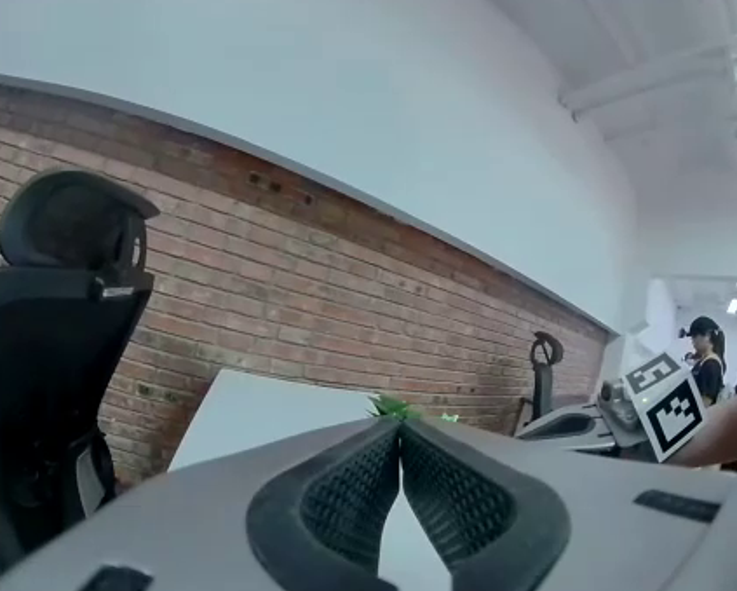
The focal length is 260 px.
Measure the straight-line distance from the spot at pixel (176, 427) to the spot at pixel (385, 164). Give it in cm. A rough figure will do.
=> About 115 centimetres.
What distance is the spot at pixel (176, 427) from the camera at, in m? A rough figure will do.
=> 0.76 metres or so.
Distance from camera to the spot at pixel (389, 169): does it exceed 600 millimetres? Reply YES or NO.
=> YES.
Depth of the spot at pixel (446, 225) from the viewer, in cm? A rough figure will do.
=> The spot at pixel (446, 225) sits about 96 centimetres away.
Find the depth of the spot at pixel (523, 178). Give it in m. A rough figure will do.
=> Looks like 1.14 metres.
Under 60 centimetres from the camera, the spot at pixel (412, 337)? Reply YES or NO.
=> NO.
